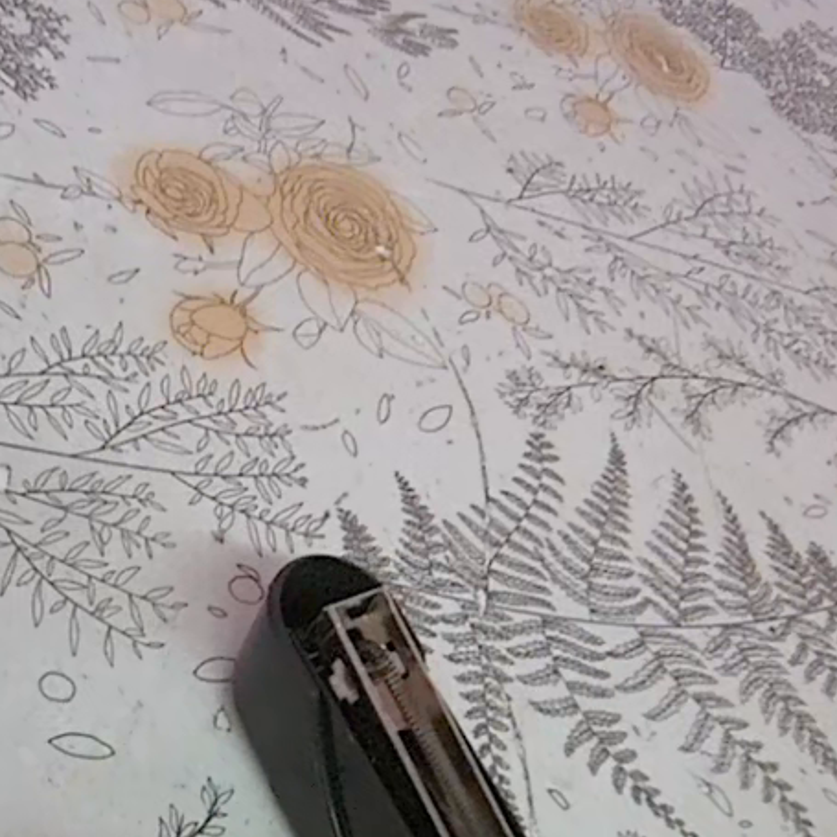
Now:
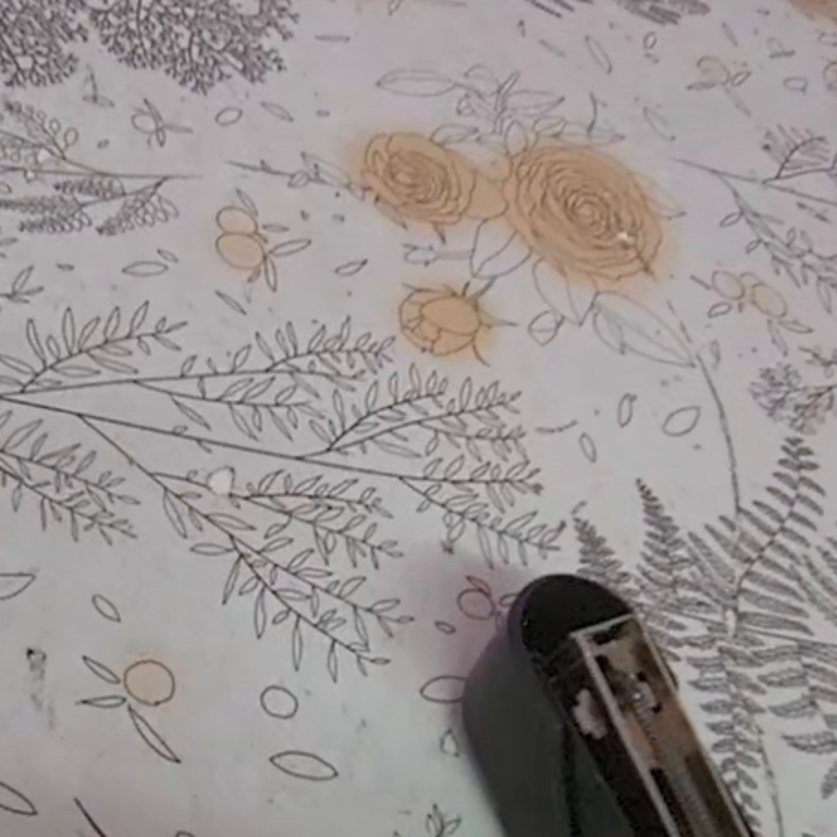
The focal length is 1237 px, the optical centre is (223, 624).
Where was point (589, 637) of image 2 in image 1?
[341, 611]
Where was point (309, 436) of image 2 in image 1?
[84, 435]
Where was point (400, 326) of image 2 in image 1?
[171, 331]
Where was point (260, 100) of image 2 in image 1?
[32, 116]
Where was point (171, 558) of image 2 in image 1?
out of view
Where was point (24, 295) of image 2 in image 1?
out of view
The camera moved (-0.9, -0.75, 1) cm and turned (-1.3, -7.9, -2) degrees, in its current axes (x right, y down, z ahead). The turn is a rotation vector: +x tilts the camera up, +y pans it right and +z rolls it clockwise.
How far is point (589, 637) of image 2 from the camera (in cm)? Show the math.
Match in image 1: (341, 611)
Lens distortion: small
Corrected for the turn = (341, 611) rotated by (1.3, 7.9, 2) degrees = (517, 590)
Shift in x = 517 − 589 = -72 px
Pixels from centre = 517 − 223 = 294 px
Depth = (focal length × move right − pixels from centre × move ahead) / shift = (1237 × (-0.9) − 294 × 1) / (-72) = (-1113.3 − 294) / (-72) = -1407.3 / (-72) = 19.5 cm
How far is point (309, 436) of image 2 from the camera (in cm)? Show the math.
Match in image 1: (84, 435)
Lens distortion: small, but non-square pixels can throw off triangulation
Depth ≈ 24.1 cm
